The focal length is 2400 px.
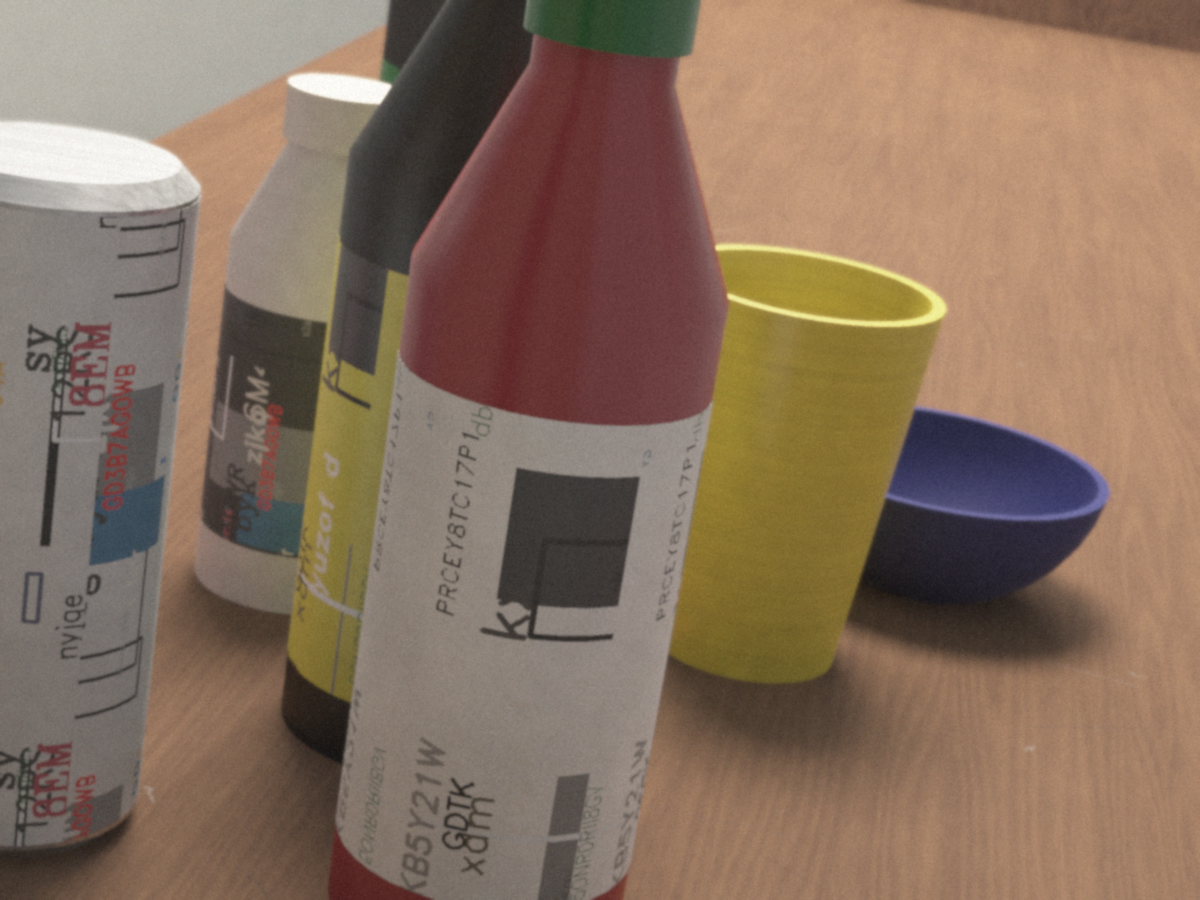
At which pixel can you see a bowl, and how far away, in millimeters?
[984,483], 714 millimeters

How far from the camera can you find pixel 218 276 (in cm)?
87.2

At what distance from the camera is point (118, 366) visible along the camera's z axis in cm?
43.2

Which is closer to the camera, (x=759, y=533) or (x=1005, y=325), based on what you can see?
(x=759, y=533)

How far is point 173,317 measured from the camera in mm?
441

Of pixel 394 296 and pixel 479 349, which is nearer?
pixel 479 349

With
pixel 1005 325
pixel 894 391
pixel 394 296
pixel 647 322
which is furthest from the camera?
pixel 1005 325

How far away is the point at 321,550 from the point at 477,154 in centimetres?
12.4

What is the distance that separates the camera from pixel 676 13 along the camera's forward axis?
407 millimetres

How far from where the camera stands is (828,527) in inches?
22.93

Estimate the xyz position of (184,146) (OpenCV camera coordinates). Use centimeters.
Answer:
(-18.4, -13.5, 106.3)

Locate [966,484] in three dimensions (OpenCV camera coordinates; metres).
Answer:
(0.110, 0.010, 0.716)

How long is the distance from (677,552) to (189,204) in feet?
0.358

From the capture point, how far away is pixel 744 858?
0.508 meters

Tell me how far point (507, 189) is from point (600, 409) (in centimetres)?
4.1

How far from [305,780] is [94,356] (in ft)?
0.404

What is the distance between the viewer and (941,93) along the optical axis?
154.4 cm

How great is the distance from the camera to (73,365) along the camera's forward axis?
1.401 feet
